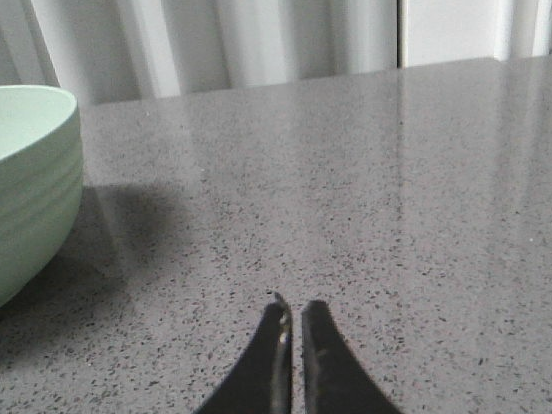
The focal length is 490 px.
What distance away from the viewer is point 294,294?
26.2 centimetres

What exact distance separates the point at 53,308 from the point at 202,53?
1.453ft

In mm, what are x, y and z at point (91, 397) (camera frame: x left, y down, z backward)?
(81, 83, -219)

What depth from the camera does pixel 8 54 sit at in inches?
25.30

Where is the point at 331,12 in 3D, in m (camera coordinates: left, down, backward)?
(-0.071, -0.248, -0.625)

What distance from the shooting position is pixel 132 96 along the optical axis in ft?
2.215

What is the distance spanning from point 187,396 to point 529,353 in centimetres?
14.7

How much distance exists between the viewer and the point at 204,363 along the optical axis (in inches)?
8.94

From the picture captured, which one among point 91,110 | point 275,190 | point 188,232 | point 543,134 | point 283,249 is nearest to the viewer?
point 283,249

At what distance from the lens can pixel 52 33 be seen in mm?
613

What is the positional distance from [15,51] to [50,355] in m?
0.530

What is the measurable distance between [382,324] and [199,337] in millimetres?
89

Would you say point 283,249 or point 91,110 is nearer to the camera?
point 283,249

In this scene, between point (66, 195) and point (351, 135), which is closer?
point (66, 195)

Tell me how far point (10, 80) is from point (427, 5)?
1.776 feet

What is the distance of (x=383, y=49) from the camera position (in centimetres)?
62.4

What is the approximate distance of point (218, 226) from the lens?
0.334m

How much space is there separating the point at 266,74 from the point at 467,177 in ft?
1.204

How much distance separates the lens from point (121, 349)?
0.242 meters

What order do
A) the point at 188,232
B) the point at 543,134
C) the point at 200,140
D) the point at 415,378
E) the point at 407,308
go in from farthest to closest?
the point at 200,140 → the point at 543,134 → the point at 188,232 → the point at 407,308 → the point at 415,378

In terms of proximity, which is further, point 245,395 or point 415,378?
point 415,378

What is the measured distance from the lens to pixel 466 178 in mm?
350

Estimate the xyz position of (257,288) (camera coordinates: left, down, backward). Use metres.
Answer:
(0.010, 0.045, -0.270)
